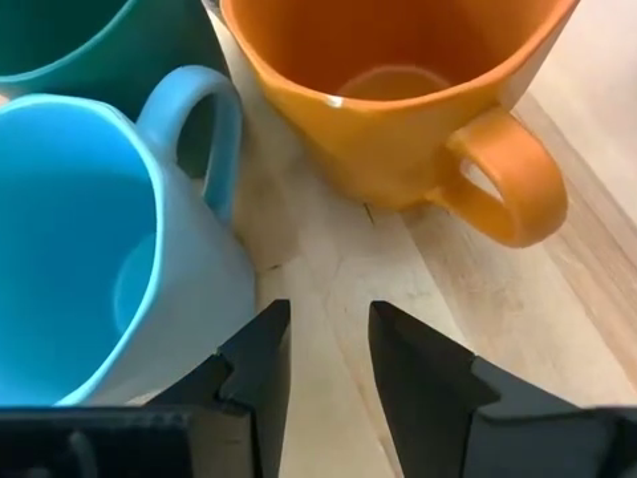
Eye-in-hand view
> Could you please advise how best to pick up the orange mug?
Grip its handle gently.
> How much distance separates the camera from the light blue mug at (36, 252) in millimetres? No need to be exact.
approximately 152 mm
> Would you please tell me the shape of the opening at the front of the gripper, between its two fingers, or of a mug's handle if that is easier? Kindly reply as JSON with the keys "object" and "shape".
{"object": "mug handle", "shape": "curved loop"}
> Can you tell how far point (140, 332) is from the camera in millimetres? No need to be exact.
approximately 93 mm
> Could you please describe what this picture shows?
A black two-fingered gripper is reaching over a pale wooden surface with several colourful mugs on it.
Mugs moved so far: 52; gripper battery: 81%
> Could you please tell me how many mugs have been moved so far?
So far, 52 mugs have been moved.
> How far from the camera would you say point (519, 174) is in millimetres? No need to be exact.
approximately 100 mm
